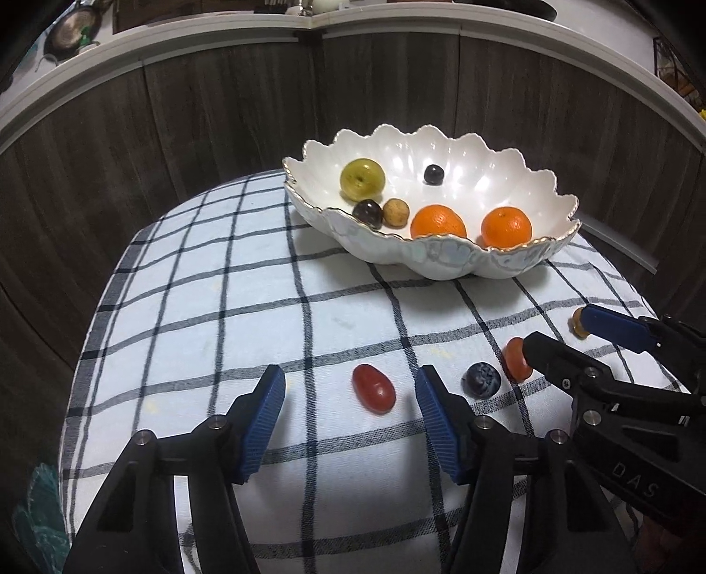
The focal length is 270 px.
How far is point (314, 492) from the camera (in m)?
0.106
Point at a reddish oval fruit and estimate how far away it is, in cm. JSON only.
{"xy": [373, 387], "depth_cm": 13.4}
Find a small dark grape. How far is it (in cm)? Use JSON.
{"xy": [366, 210], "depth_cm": 23.1}
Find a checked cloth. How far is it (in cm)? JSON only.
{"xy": [229, 285], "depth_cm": 20.7}
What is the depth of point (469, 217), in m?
0.259
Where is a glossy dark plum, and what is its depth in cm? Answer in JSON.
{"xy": [432, 174], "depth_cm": 29.9}
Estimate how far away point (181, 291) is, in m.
0.204
